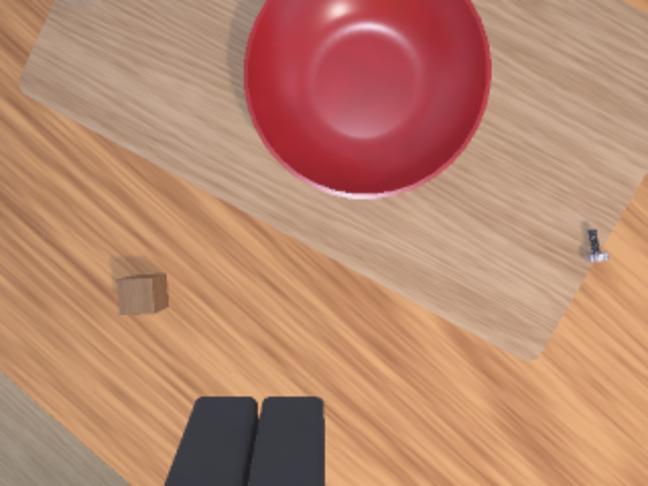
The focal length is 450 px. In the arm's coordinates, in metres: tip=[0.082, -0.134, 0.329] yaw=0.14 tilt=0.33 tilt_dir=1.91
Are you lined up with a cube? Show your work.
Cube: at (143, 293)
Spot straight below the gripper: (328, 270)
Gap right in the picture ≈ -0.125 m
Gap up in the picture ≈ -0.016 m
Picture right, in the arm's axes = (cos(yaw), sin(yaw)) = (cos(0.14), sin(0.14)) = (0.990, 0.140)
Picture up, in the arm's axes = (-sin(yaw), cos(yaw)) = (-0.140, 0.990)
Move = gap right × picture right + gap up × picture up = -0.125 × (0.990, 0.140) + (-0.016) × (-0.140, 0.990) = (-0.122, -0.033) m
Target = tip + move = (0.082, -0.134) + (-0.122, -0.033) = (-0.040, -0.167) m
Length of the move = √((-0.122)² + (-0.033)²) = 0.126 m
Lined up (within 0.02 m)? 0.126 ≥ 0.02, so no
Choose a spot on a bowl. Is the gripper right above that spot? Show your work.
Bowl: at (366, 72)
Spot straight below the gripper: (328, 270)
Gap right in the picture ≈ 0.026 m
Gap up in the picture ≈ 0.140 m
Picture right, in the arm's axes = (cos(yaw), sin(yaw)) = (cos(0.14), sin(0.14)) = (0.990, 0.140)
Picture up, in the arm's axes = (-sin(yaw), cos(yaw)) = (-0.140, 0.990)
Move = gap right × picture right + gap up × picture up = 0.026 × (0.990, 0.140) + 0.140 × (-0.140, 0.990) = (0.006, 0.142) m
Target = tip + move = (0.082, -0.134) + (0.006, 0.142) = (0.088, 0.008) m
Length of the move = √(0.006² + 0.142²) = 0.142 m
Lined up (within 0.02 m)? 0.142 ≥ 0.02, so no
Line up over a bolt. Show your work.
Bolt: at (596, 249)
Spot straight below the gripper: (328, 270)
Gap right in the picture ≈ 0.186 m
Gap up in the picture ≈ 0.019 m
Picture right, in the arm's axes = (cos(yaw), sin(yaw)) = (cos(0.14), sin(0.14)) = (0.990, 0.140)
Picture up, in the arm's axes = (-sin(yaw), cos(yaw)) = (-0.140, 0.990)
Move = gap right × picture right + gap up × picture up = 0.186 × (0.990, 0.140) + 0.019 × (-0.140, 0.990) = (0.181, 0.045) m
Target = tip + move = (0.082, -0.134) + (0.181, 0.045) = (0.263, -0.089) m
Length of the move = √(0.181² + 0.045²) = 0.187 m
Lined up already (within 0.02 m)? 0.187 ≥ 0.02, so no
